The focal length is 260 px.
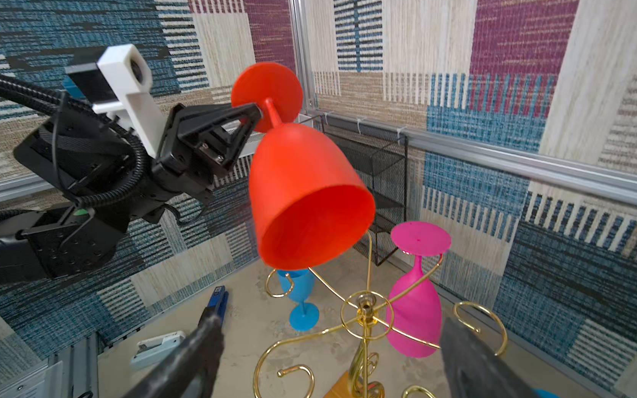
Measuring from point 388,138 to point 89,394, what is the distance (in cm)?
78.5

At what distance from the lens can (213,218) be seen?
2.650ft

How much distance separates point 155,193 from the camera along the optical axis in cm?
29.7

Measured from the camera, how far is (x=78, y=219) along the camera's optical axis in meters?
0.292

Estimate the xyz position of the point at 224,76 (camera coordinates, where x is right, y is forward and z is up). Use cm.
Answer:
(-25.0, 69.4, 31.0)

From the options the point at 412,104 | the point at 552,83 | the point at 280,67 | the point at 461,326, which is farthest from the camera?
the point at 412,104

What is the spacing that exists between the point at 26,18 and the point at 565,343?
1164mm

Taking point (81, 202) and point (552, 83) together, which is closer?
point (81, 202)

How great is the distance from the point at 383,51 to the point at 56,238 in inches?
24.72

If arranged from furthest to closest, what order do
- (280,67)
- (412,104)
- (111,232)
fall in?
(412,104) > (111,232) > (280,67)

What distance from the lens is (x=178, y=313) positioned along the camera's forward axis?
72.4cm

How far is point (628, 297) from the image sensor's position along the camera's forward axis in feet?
1.323

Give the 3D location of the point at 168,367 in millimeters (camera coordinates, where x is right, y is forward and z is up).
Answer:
(-40, 74, -43)

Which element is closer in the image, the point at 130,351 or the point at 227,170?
the point at 227,170

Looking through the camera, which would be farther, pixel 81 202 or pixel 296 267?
pixel 81 202

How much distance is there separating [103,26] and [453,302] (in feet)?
3.193

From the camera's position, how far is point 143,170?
27.8 centimetres

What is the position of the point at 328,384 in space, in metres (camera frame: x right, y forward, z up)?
(0.021, 0.527, -0.348)

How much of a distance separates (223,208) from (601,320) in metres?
0.902

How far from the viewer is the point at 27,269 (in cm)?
28.8

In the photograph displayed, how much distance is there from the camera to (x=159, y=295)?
782mm

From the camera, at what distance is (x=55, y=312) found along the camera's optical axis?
644mm

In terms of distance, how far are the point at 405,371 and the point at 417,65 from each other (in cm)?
59.6
